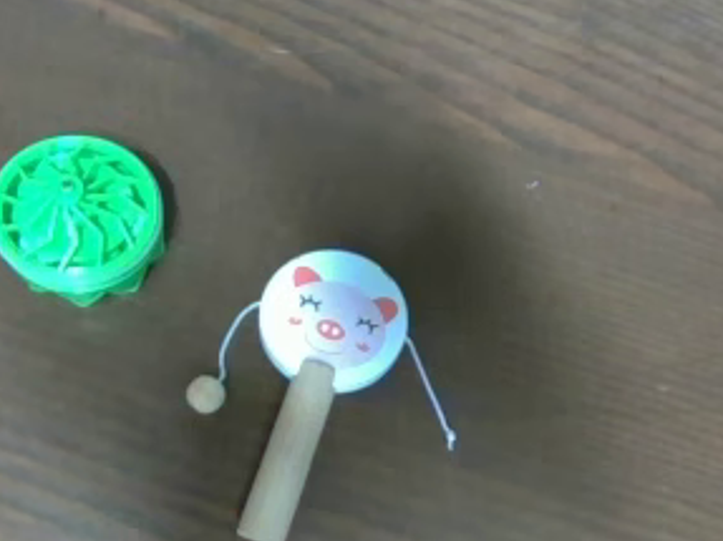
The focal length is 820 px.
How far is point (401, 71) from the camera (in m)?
0.321
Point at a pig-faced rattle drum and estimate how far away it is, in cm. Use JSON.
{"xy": [333, 310], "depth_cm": 27.5}
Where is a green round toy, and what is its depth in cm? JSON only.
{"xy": [76, 197], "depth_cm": 25.1}
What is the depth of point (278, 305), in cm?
27.2
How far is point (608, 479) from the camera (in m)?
0.290
